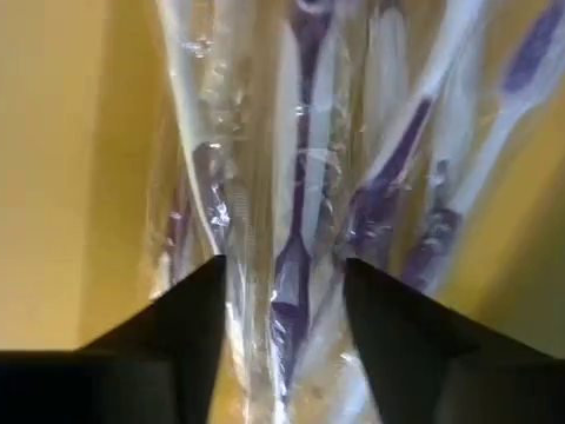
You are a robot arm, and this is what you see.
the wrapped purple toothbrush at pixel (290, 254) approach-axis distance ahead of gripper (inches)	0.5
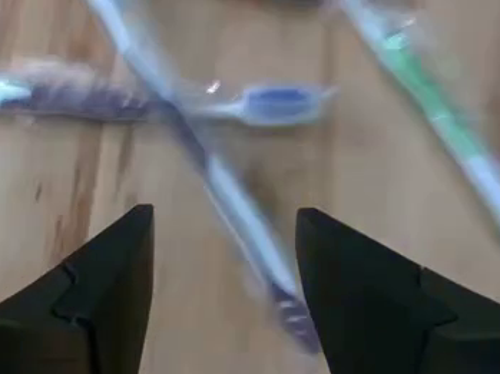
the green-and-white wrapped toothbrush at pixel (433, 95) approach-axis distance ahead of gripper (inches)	4.2
